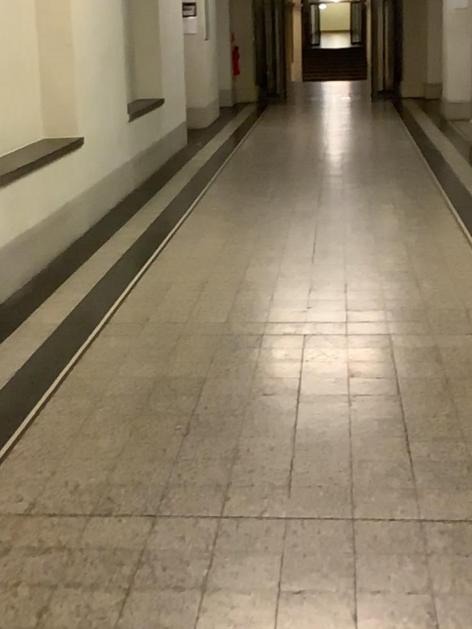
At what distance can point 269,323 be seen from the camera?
5.04 m

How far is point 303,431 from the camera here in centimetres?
386

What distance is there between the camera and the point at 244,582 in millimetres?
2884

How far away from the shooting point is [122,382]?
4.39 m

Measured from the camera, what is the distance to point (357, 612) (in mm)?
2733

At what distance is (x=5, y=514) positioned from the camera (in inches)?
130
